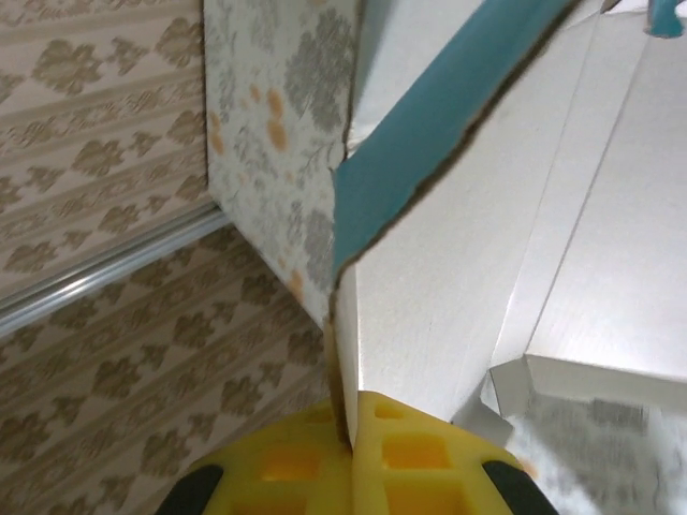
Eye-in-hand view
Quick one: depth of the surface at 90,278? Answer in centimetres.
70 centimetres
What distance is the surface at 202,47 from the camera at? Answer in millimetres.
552 millimetres
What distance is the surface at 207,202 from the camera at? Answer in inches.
32 inches
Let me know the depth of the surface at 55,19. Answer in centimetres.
42 centimetres
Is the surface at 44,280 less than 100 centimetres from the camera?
Yes
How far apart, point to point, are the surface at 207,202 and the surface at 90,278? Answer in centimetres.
24 centimetres
